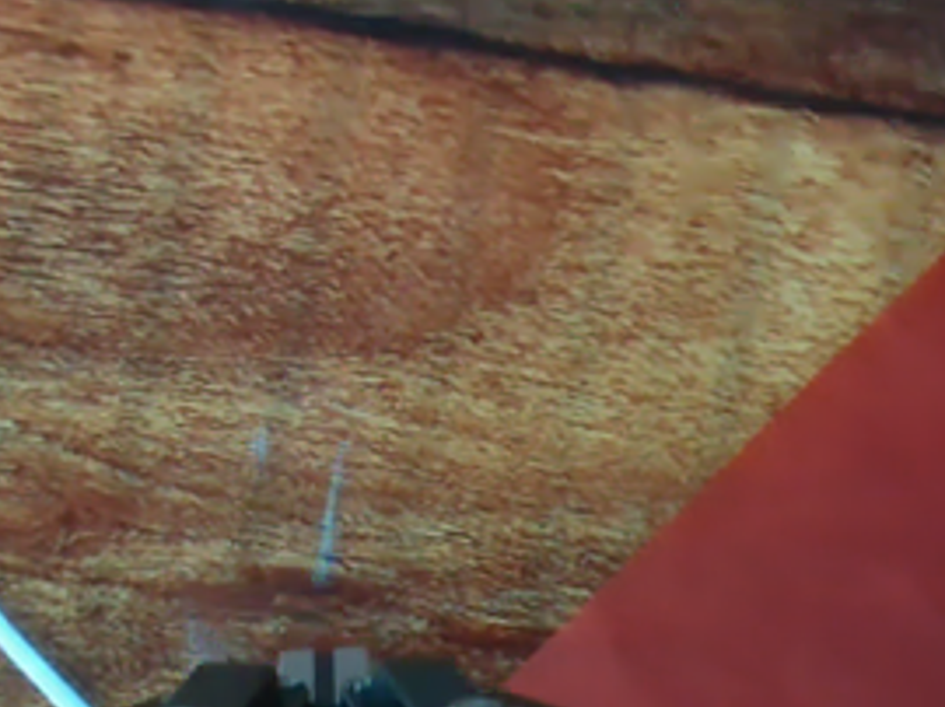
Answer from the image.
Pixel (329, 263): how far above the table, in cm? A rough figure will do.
Pixel (329, 263) is 0 cm above the table.
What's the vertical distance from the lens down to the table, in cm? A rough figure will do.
The lens's height over the table is 36 cm.
